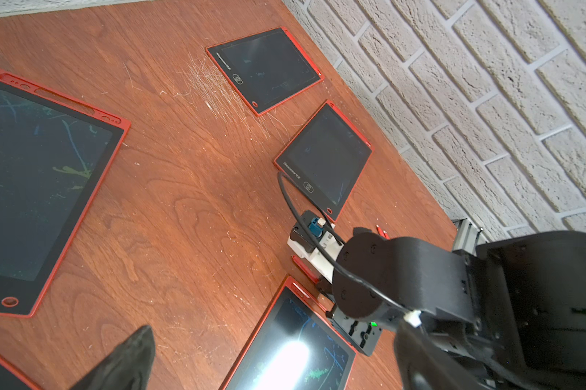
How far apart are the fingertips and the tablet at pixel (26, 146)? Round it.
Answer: approximately 33 centimeters
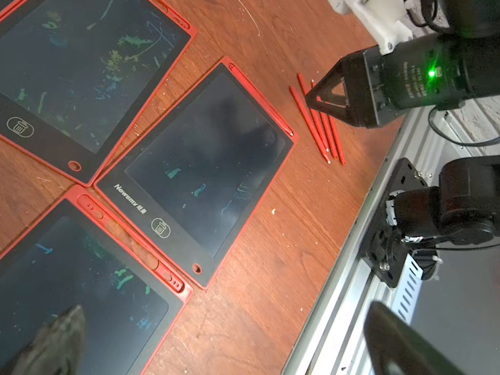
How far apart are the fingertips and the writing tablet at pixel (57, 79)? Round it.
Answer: approximately 26 centimeters
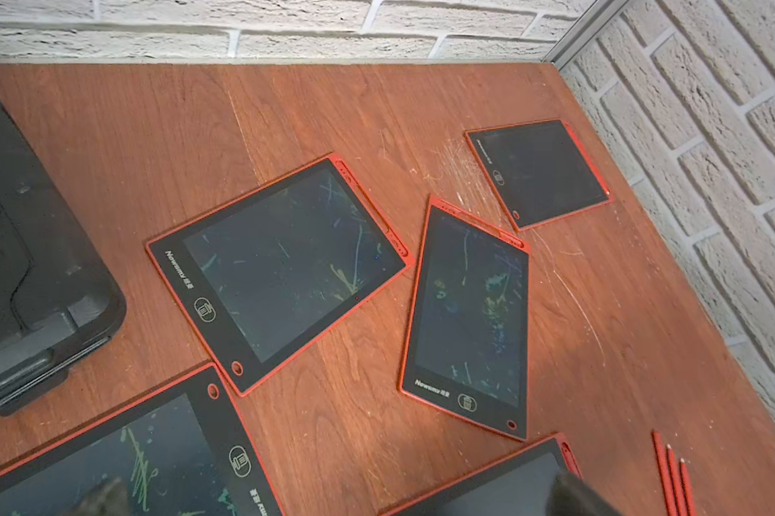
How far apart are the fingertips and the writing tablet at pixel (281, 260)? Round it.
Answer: approximately 31 centimeters
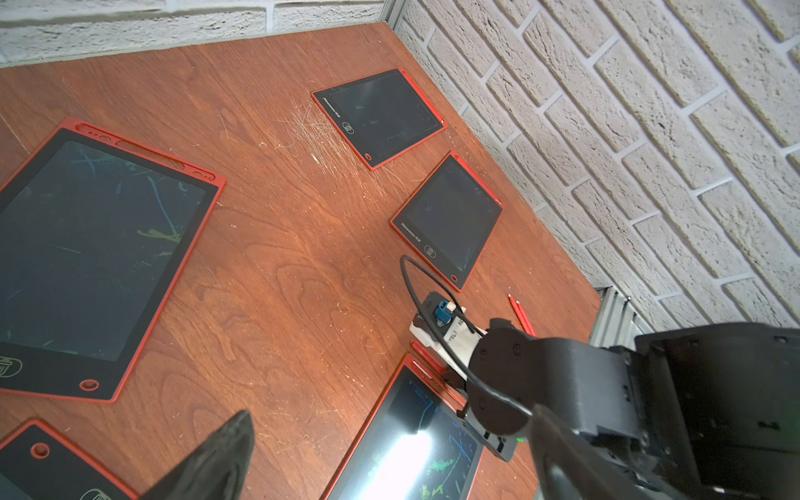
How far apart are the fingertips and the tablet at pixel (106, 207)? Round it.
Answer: approximately 33 centimeters
